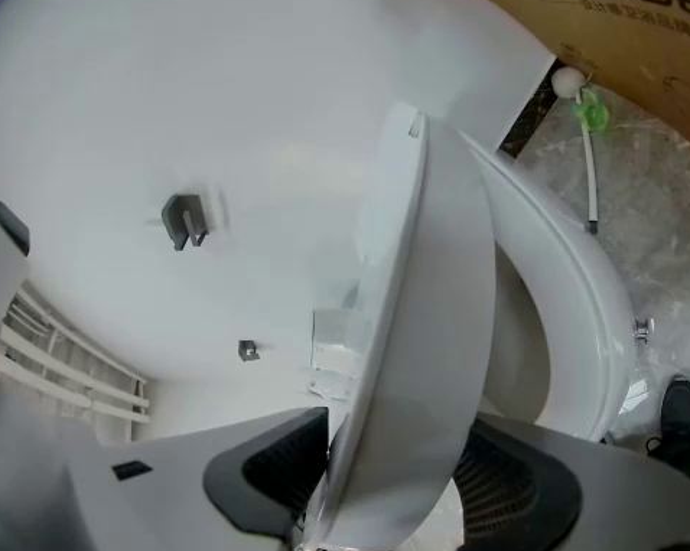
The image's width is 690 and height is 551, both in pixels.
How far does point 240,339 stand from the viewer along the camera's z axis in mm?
1513

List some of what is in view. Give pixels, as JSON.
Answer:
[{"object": "shoe", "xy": [680, 417]}, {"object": "bowl", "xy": [566, 294]}]

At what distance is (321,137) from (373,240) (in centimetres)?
34.0

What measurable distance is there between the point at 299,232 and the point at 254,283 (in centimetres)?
38.7

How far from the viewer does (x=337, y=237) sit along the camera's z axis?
881 millimetres

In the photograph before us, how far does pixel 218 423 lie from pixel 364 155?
286.2 centimetres

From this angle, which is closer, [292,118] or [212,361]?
[292,118]

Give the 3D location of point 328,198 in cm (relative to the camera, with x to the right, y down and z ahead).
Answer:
(-6.0, -26.2, 74.0)

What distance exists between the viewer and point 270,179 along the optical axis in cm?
67.1

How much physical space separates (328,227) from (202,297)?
78.8cm

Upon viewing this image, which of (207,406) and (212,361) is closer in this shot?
(212,361)

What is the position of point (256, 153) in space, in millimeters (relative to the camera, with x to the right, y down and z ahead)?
(-264, -354, 601)

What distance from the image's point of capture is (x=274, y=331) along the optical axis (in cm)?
146.0

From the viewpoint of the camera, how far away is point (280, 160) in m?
0.63

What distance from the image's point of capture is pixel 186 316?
1206 mm

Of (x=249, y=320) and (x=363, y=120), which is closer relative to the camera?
(x=363, y=120)

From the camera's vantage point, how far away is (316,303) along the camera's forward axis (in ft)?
4.07

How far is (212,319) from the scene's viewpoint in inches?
49.67
